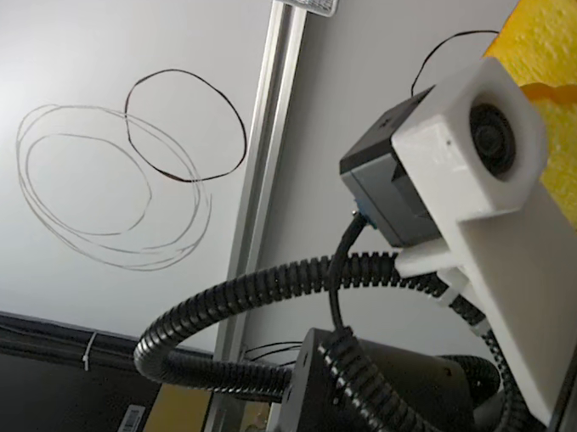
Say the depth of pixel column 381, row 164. 14.3 centimeters.
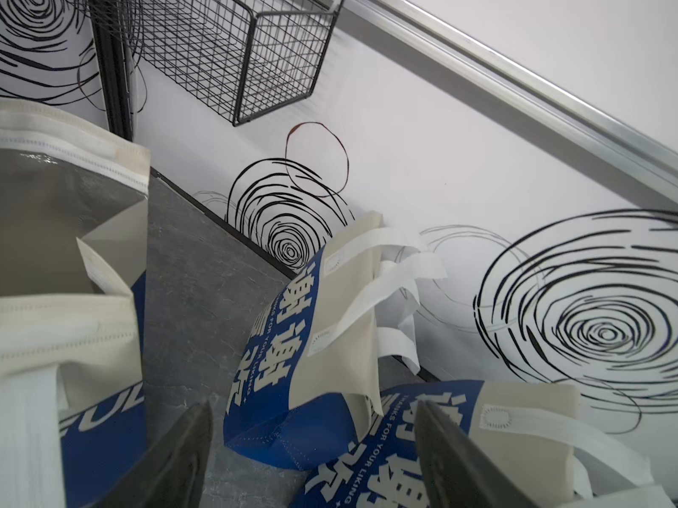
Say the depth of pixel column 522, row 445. 24.6 centimeters.
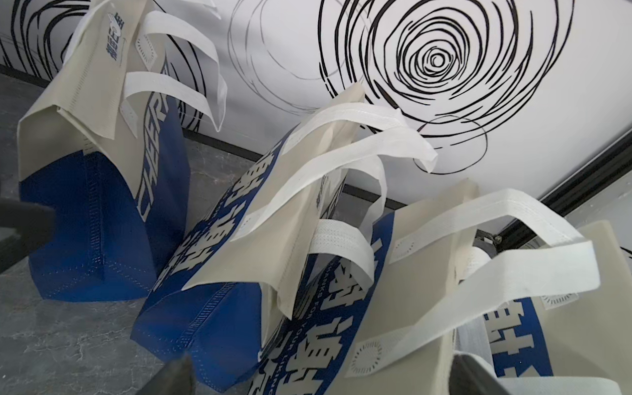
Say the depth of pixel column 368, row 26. 43.2 centimeters.
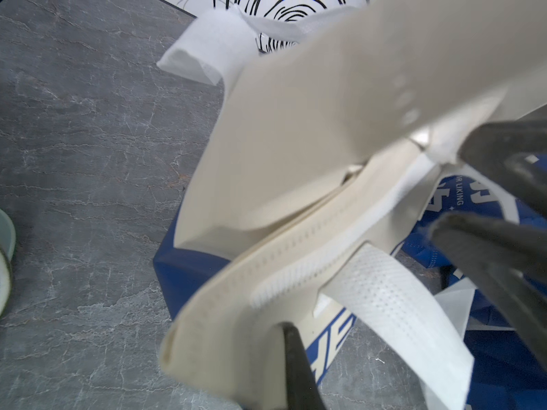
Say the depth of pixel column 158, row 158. 30.1 centimeters.
